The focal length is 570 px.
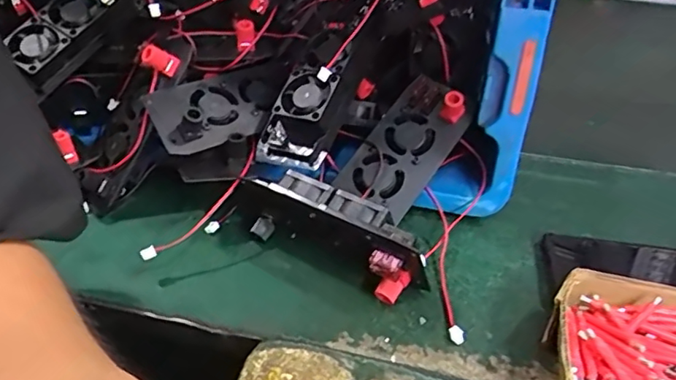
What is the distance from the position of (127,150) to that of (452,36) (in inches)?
10.29

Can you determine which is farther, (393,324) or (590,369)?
(393,324)

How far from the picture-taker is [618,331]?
1.009ft

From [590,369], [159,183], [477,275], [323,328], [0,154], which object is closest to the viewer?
[0,154]

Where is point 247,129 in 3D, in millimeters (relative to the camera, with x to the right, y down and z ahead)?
(-67, -45, 429)

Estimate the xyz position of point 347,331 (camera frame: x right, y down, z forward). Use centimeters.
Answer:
(0.5, 8.3, 33.8)

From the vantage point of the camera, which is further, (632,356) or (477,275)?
(477,275)

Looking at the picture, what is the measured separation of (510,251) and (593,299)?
0.08 metres

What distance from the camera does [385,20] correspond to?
1.360 ft

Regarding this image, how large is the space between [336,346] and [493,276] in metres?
0.12

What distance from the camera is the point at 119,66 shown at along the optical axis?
0.47 m

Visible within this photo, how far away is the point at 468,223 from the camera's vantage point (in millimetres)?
431

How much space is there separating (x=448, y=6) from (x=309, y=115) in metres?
0.13

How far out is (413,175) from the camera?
423 mm

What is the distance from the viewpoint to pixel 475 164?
44.4 centimetres

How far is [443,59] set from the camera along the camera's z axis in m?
0.44

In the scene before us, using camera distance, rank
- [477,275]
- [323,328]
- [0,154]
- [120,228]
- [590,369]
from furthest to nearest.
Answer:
[120,228], [477,275], [323,328], [590,369], [0,154]

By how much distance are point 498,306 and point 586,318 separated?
53mm

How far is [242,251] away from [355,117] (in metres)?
0.15

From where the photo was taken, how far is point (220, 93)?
438 millimetres

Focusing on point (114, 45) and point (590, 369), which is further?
point (114, 45)

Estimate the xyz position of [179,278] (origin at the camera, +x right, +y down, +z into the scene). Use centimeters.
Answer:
(-10.3, 5.8, 37.2)

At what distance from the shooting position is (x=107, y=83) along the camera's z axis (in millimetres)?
469
